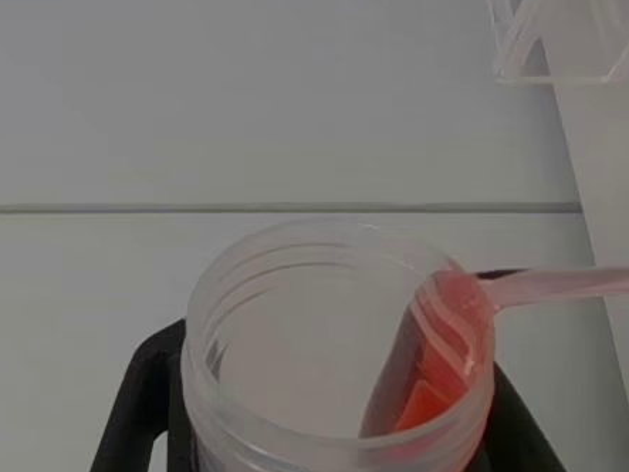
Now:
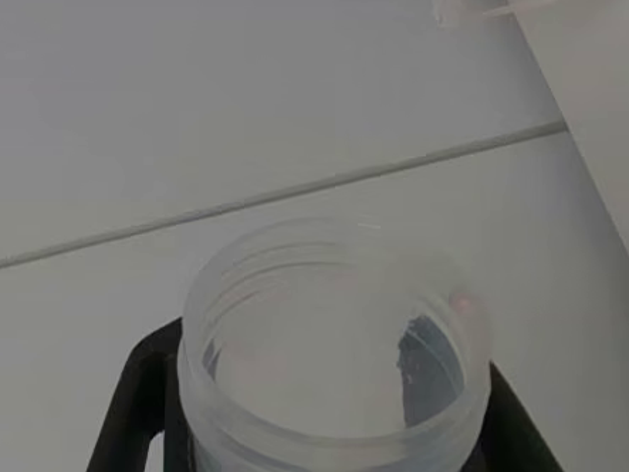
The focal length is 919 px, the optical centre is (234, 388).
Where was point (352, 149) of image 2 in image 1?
[368, 178]
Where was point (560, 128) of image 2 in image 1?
[573, 209]
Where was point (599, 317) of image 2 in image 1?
[572, 400]
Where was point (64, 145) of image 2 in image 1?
[80, 102]
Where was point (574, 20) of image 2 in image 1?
[614, 106]
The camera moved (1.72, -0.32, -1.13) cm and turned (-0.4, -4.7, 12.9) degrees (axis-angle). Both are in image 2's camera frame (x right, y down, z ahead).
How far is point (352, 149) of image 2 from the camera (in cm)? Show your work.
Same point in image 1: (368, 178)
Lens distortion: small
Without the rotation = (368, 178) rotated by (0.4, 4.7, -12.9) degrees = (394, 135)
Disparity in x = 394 - 352 = 42 px
Pixels from centre = 394 - 234 = 160 px
Depth = (focal length * move right - pixels from centre * move ahead) / disparity = (919 * 1.72 - 160 * (-1.13)) / 42 = (1580.68 - (-180.8)) / 42 = 1761.48 / 42 = 41.9 cm
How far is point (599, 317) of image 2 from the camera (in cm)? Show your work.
Same point in image 1: (572, 400)
Lens distortion: small
Without the rotation = (572, 400) rotated by (0.4, 4.7, -12.9) degrees = (653, 307)
Disparity in x = 653 - 599 = 54 px
Pixels from centre = 653 - 234 = 419 px
Depth = (focal length * move right - pixels from centre * move ahead) / disparity = (919 * 1.72 - 419 * (-1.13)) / 54 = (1580.68 - (-473.47)) / 54 = 2054.15 / 54 = 38.0 cm
